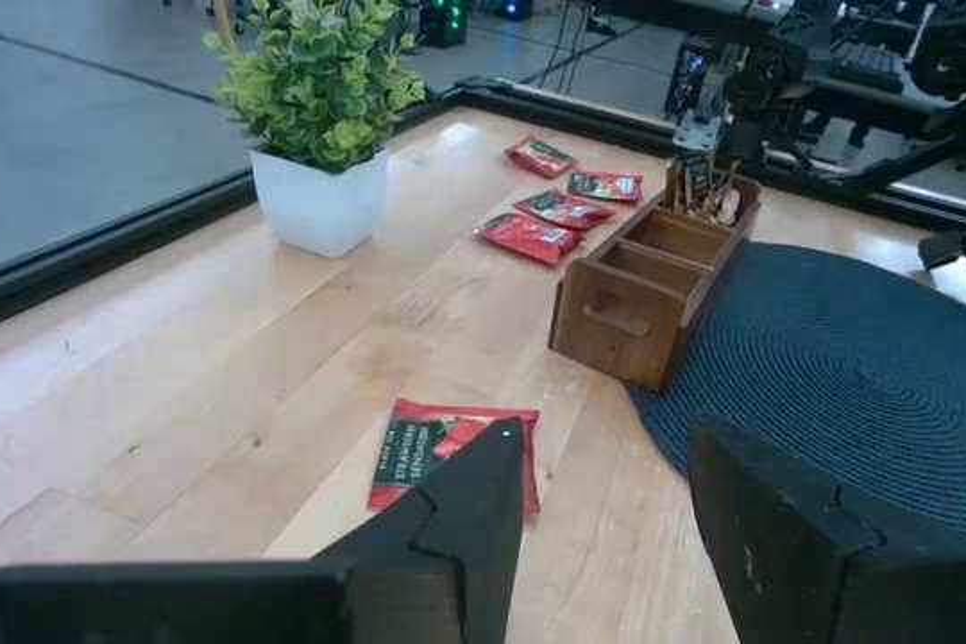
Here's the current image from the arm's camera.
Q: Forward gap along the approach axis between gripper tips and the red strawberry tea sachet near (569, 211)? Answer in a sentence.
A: That'd be 17.0 inches.
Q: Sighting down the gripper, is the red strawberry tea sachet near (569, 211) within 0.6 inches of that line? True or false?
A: false
